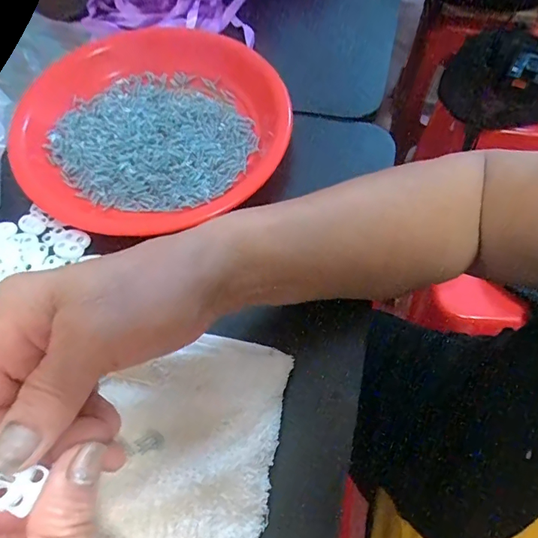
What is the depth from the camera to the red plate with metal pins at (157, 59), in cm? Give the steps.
Edge pixels: (9, 130), (292, 130)
Physical size across the view: about 24.6 cm
Apparent size = 292 - 9 = 283 px
Focal length: about 440 px
Distance = focal length * physical size / apparent size = 440 * 24.6 / 283 = 38.2 cm
